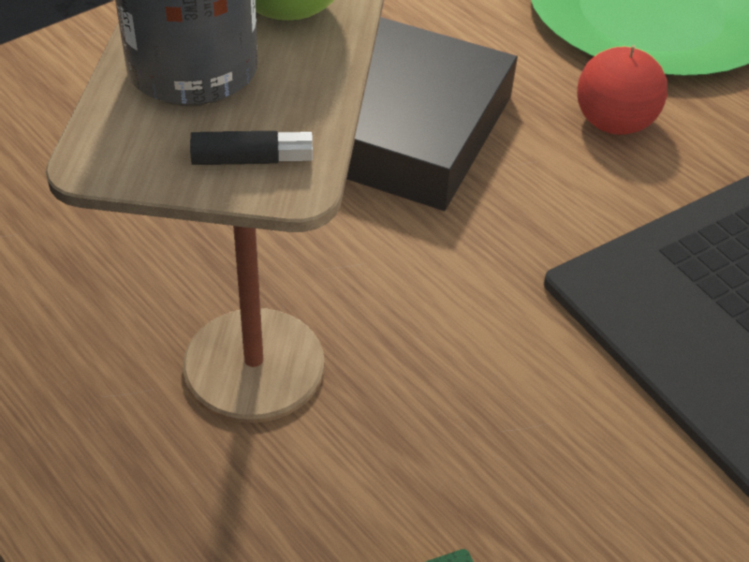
Find out if the plug located at [249, 147] is farther than 24 cm from the camera
Return a boolean. Answer: true
What depth does the camera see point [500, 0] at? (in centimeters) Answer: 100.0
Work out how far point [371, 48] is from the camera's viewpoint. (in centimeters) Answer: 53.8
camera to point [746, 378] distance pls
(in centimeters) Answer: 69.4
What is the depth value of point [742, 292]? (in centimeters) Answer: 74.4
How far away from the viewer does point [691, 309] sit? (in centimeters) Answer: 73.3
